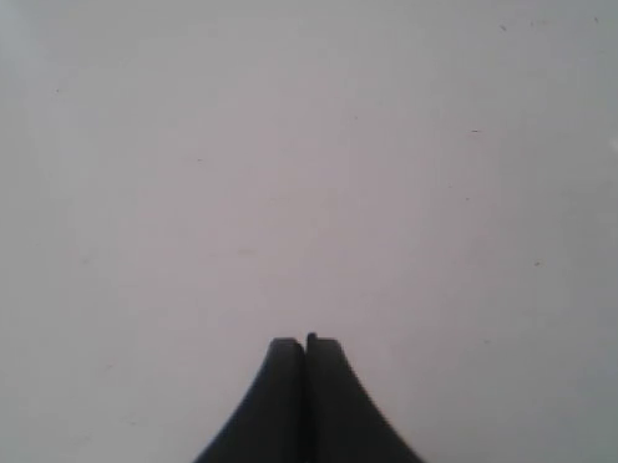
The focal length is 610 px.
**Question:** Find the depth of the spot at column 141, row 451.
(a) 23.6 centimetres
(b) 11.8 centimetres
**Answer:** a

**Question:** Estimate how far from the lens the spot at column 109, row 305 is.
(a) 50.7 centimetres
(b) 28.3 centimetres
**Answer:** b

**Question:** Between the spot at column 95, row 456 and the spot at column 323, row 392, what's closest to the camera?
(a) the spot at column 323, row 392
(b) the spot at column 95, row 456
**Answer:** a

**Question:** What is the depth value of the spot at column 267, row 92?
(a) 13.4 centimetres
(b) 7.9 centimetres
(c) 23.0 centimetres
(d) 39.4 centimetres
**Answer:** d

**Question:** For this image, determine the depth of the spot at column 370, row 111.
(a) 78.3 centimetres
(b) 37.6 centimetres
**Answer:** b

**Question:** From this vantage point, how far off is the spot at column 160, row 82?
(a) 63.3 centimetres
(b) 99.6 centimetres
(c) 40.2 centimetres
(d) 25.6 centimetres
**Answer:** c

